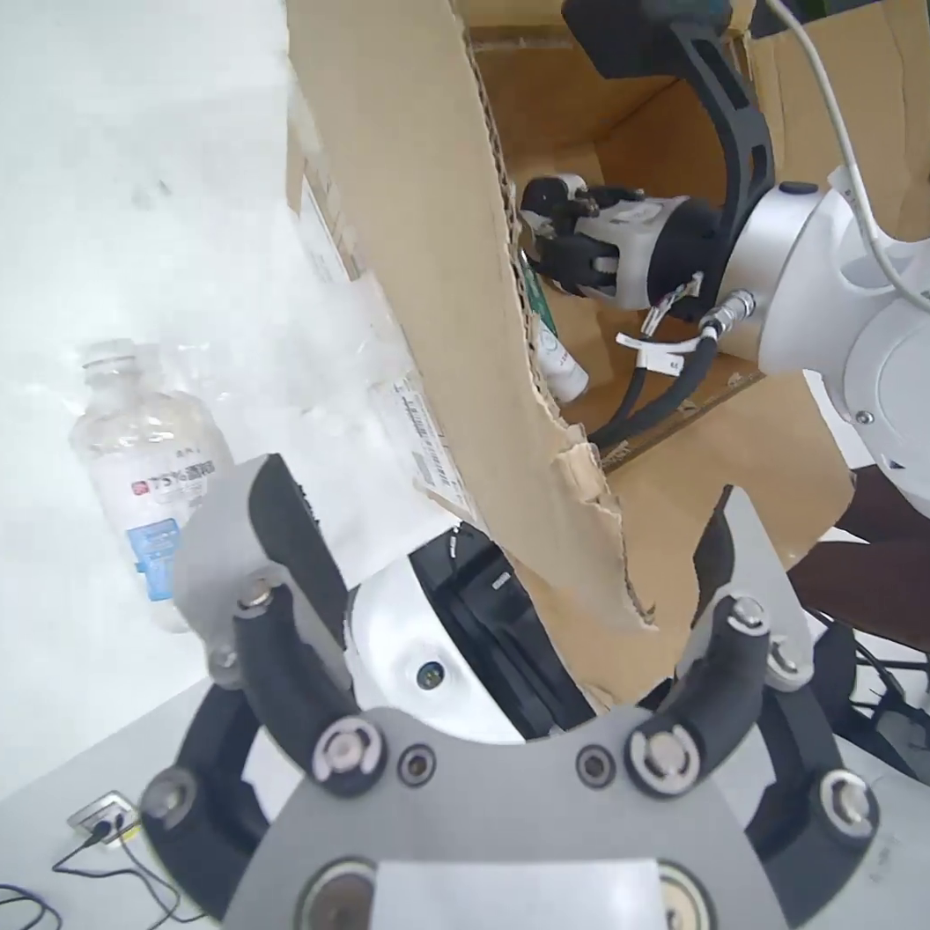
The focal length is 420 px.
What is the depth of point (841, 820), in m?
0.06
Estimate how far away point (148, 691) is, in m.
0.29
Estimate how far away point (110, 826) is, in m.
0.76
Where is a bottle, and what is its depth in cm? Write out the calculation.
Location: (151, 450)
Edges: (101, 505), (227, 447)
Apparent span = √((227 - 101)² + (505 - 447)²) = 139 px
Actual span ≈ 8.0 cm
Distance from the camera = focal length × actual span / apparent span = 420 × 8.0 / 139 = 24.2 cm
